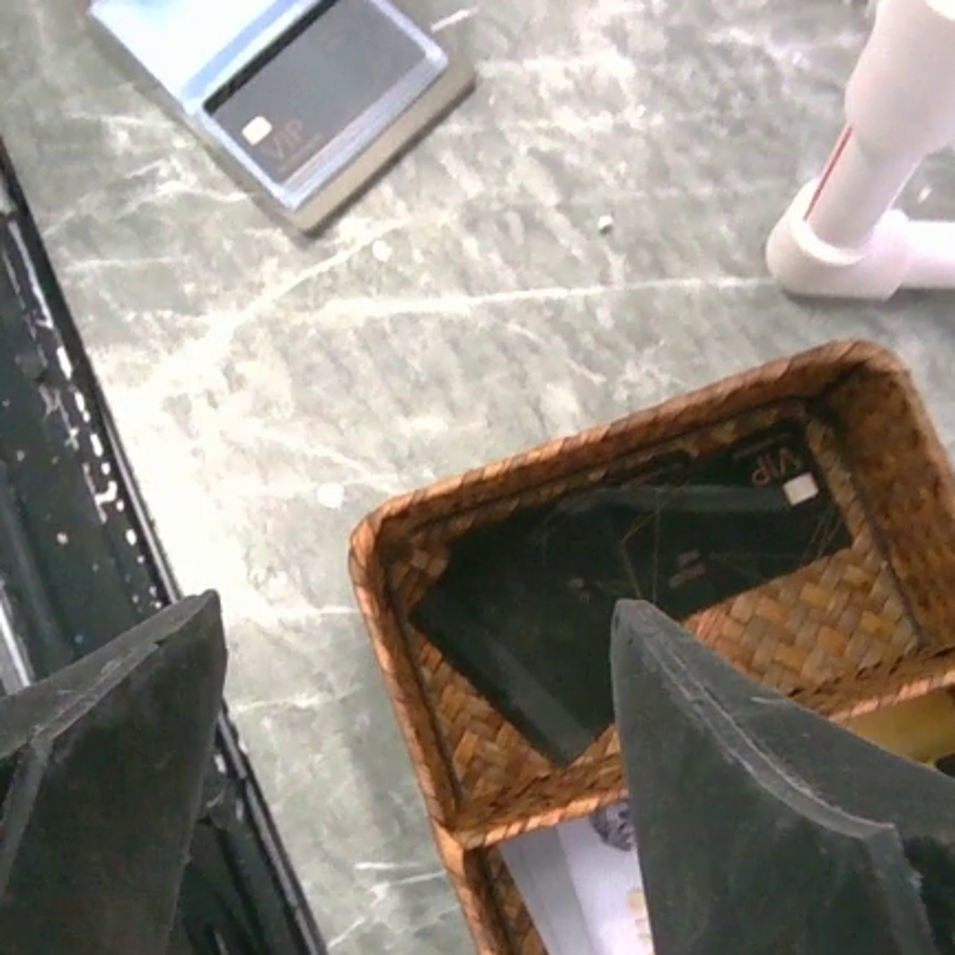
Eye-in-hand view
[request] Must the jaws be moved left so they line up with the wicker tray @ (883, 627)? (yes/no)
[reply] No
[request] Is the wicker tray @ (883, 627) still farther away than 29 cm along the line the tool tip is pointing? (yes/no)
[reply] No
